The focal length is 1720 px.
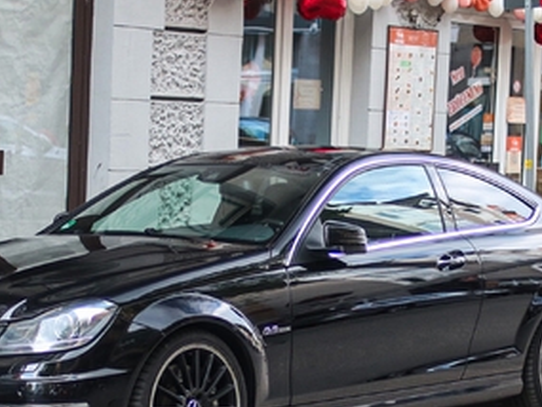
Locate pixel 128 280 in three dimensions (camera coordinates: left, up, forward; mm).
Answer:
(629, -340, 7598)

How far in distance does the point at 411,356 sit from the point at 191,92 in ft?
18.4

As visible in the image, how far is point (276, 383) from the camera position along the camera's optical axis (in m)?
8.04

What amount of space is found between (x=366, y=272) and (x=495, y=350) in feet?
4.02

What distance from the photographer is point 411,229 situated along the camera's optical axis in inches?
356

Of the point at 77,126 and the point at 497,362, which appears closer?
the point at 497,362

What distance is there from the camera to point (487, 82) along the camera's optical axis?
55.9 ft

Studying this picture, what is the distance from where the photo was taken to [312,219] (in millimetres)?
8479

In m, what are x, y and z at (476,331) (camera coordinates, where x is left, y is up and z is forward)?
(-1.10, -0.69, 9.22)

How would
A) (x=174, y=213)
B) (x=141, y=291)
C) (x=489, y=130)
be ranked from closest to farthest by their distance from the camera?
1. (x=141, y=291)
2. (x=174, y=213)
3. (x=489, y=130)

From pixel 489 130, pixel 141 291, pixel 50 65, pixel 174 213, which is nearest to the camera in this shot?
pixel 141 291

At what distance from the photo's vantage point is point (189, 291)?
7.65m

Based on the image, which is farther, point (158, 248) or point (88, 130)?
point (88, 130)

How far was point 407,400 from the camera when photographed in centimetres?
882

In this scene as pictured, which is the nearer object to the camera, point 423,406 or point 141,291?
point 141,291

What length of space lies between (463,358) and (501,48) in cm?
840

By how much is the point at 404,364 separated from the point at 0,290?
7.41 ft

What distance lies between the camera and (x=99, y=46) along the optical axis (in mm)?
13448

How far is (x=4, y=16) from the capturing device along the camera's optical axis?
12.9 metres

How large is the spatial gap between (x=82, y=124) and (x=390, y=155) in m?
4.79

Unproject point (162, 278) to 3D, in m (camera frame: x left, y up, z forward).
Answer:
(0.48, -0.33, 7.65)

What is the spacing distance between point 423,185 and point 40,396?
2899mm

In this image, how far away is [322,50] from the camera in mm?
15515
